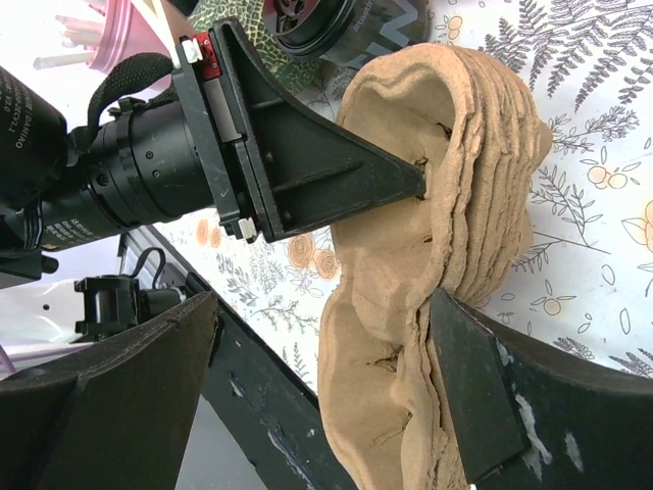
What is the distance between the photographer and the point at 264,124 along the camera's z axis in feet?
0.618

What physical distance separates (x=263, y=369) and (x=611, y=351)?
1.067 feet

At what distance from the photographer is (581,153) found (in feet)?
0.731

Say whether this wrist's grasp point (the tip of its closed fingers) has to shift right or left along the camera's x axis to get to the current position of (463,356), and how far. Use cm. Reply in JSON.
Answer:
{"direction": "right", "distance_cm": 4.0}

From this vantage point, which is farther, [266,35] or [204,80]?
[266,35]

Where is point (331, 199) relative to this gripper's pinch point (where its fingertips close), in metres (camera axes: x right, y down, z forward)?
(0.003, -0.044, 0.049)

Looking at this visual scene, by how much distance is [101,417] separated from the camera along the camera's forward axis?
0.242 feet

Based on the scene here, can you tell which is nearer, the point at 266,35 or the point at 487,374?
the point at 487,374

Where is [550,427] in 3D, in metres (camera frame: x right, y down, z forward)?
(0.039, 0.031, 0.069)

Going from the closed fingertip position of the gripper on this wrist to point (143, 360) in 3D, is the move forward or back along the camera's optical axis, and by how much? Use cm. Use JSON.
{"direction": "back", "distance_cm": 5.9}

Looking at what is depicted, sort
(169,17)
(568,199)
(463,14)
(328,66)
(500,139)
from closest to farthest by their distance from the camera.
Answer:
1. (500,139)
2. (169,17)
3. (568,199)
4. (463,14)
5. (328,66)

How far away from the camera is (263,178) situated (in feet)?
0.600

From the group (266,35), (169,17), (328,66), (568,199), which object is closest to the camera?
(169,17)

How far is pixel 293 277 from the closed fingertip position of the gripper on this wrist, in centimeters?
25.6

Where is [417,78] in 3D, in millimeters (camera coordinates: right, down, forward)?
(35, -65, 152)

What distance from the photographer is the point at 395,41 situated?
275 mm

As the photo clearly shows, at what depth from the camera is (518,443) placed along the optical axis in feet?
0.265

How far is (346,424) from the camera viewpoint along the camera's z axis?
0.755 ft

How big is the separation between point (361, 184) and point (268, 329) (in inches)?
10.63

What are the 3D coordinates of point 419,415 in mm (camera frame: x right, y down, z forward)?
(37, 66, 159)

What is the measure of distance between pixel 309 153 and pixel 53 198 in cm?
12.7

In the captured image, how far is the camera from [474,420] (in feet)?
0.344

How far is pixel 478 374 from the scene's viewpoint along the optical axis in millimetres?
103

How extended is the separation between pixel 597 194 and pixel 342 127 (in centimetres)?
14.4

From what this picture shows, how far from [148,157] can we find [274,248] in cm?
24.3

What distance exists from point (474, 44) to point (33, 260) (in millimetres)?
307

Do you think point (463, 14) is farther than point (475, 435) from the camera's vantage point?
Yes
